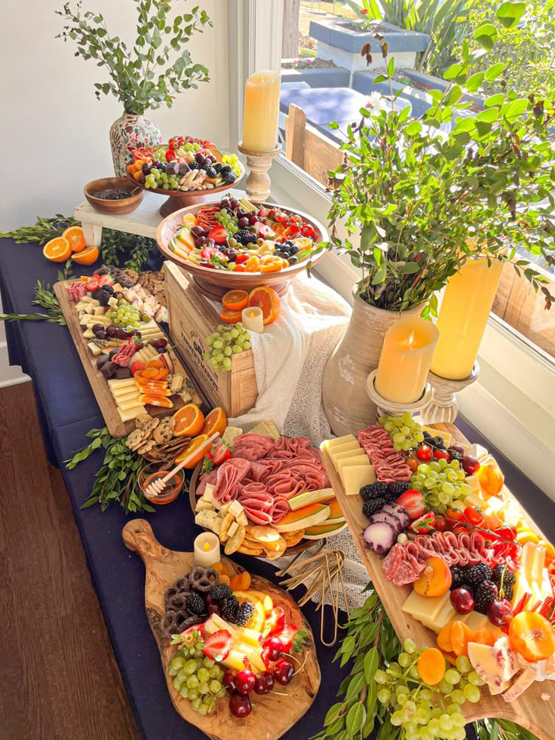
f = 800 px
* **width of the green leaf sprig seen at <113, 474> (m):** 0.14
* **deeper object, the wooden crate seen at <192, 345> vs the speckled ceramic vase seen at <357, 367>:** wooden crate
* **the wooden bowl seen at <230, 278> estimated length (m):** 0.29
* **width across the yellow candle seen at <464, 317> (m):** 0.07
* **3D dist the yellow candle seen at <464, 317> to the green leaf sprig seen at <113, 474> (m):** 0.67
